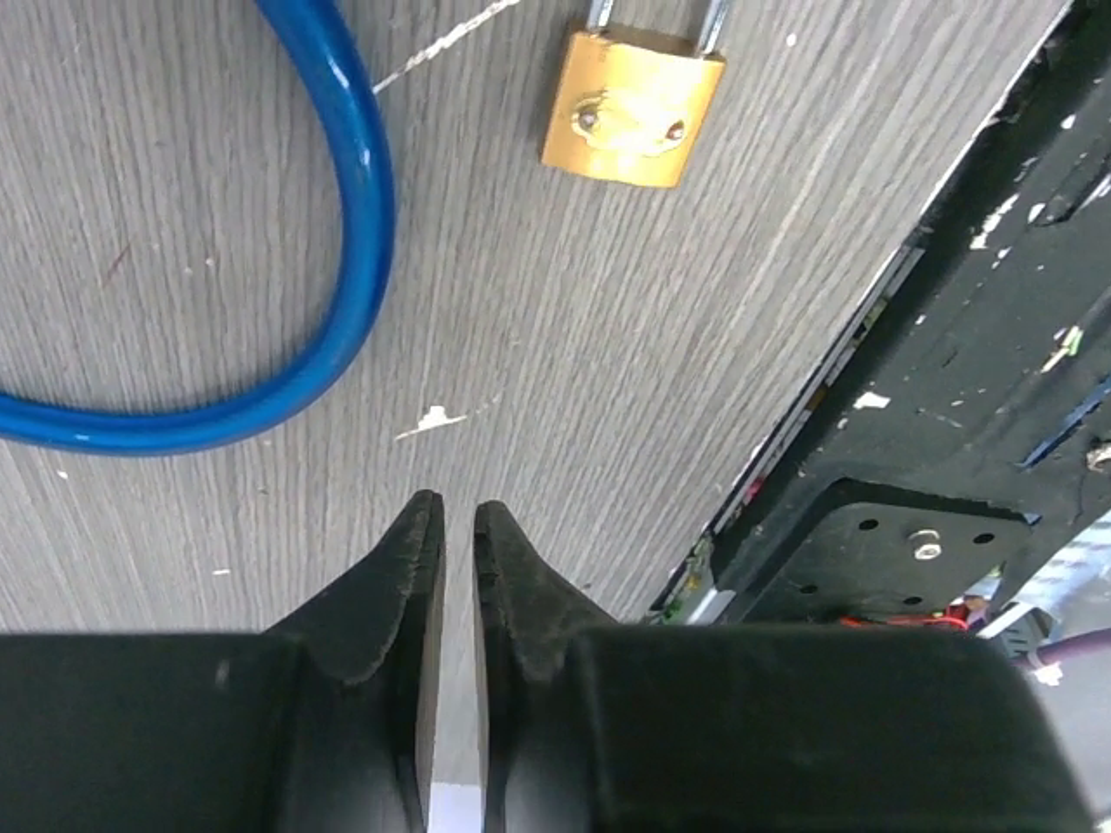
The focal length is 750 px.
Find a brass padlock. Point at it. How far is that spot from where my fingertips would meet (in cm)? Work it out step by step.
Where the fingertips would meet: at (452, 511), depth: about 14.9 cm
Brass padlock: at (641, 77), depth: about 13.5 cm
Forward = object depth - fingertip depth = 13.5 - 14.9 = -1.4 cm
Right of the fingertips: about 3.4 cm
Down from the fingertips: about -8.0 cm
Straight-line distance = sqrt(forward^2 + right^2 + down^2) = sqrt((-1.4)^2 + 3.4^2 + (-8.0)^2) = 8.8 cm
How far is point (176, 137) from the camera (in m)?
0.160
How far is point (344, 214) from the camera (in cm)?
16.5
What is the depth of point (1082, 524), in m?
0.242
